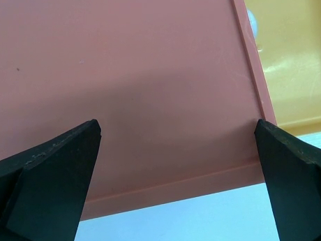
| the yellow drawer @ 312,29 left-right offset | 14.3 cm right |
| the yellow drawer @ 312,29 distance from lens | 29.8 cm |
